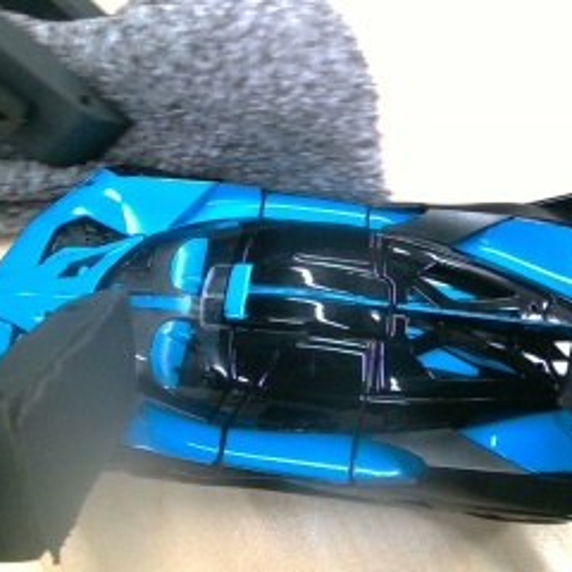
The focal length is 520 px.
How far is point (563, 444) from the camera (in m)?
0.088
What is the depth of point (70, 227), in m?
0.119
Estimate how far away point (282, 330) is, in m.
0.094
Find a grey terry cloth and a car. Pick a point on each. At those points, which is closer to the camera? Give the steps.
Grey terry cloth: at (237, 77), depth ≈ 11.4 cm
Car: at (356, 327), depth ≈ 9.4 cm
Comparison: 9.4 < 11.4
Closer to the camera: car
